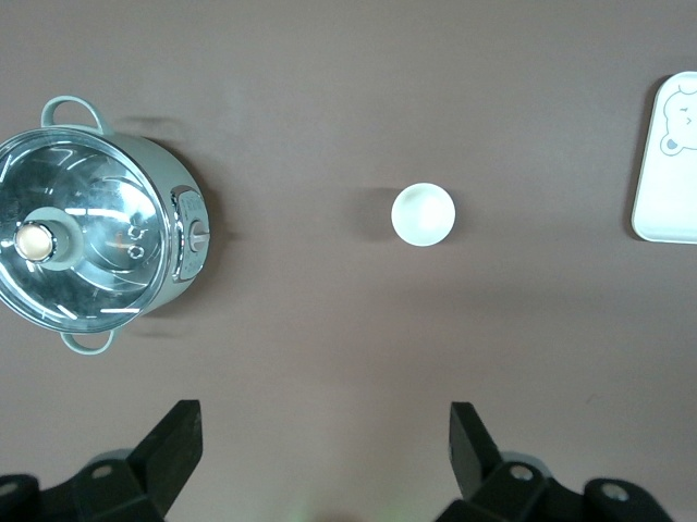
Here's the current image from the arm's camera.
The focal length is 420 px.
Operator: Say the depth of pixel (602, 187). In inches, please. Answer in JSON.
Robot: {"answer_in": 22.9}
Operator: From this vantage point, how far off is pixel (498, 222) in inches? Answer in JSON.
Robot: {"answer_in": 23.6}
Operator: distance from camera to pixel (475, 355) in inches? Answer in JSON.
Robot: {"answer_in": 25.1}
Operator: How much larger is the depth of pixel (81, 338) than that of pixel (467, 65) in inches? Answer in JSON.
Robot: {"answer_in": 3.4}
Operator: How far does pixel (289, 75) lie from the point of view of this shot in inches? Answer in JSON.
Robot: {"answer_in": 22.5}
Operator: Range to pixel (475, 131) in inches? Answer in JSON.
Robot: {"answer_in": 22.7}
